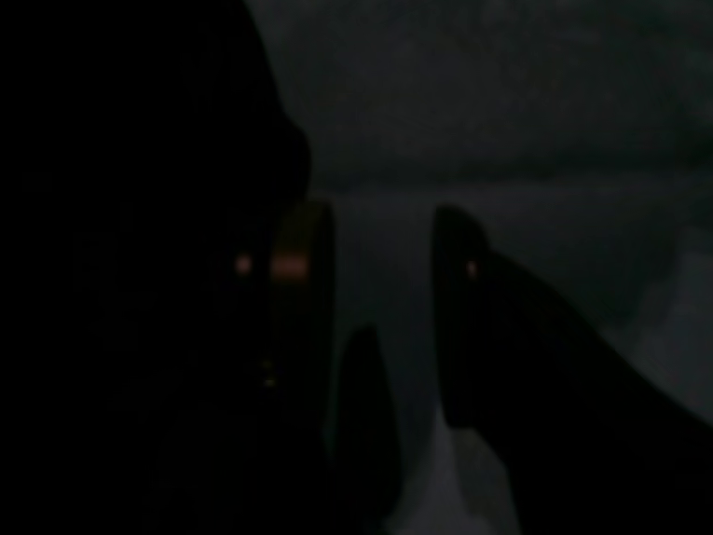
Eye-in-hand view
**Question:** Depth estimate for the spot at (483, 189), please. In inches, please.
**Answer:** 5.5

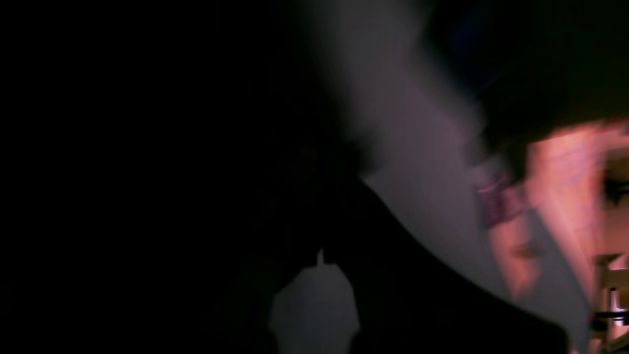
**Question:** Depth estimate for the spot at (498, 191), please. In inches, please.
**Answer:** 15.7

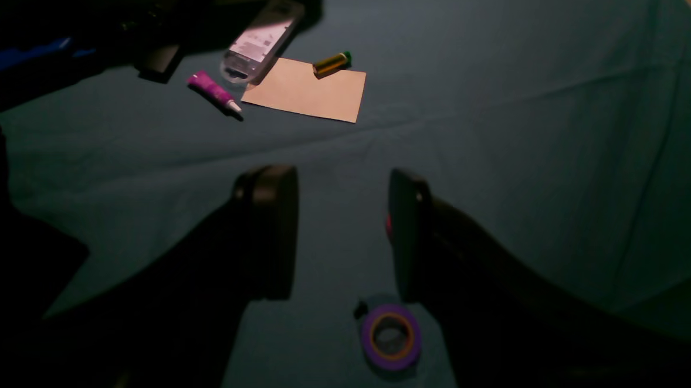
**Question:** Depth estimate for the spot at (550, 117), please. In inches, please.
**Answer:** 14.7

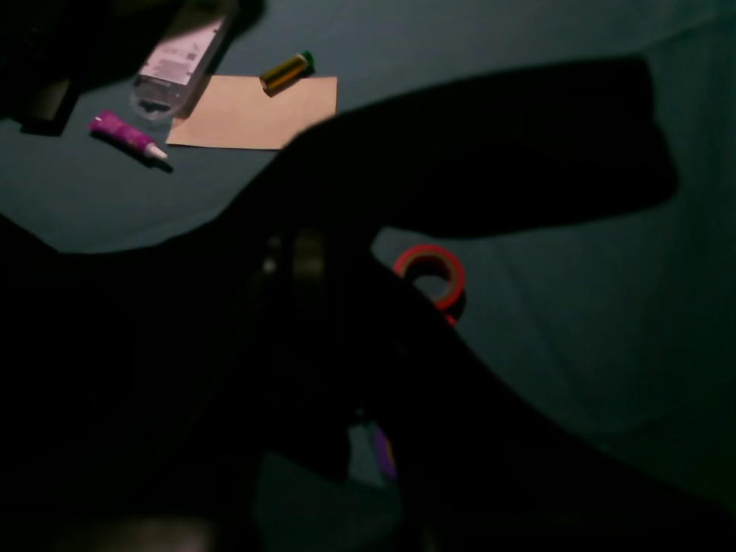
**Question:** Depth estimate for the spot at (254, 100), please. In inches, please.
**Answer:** 13.2

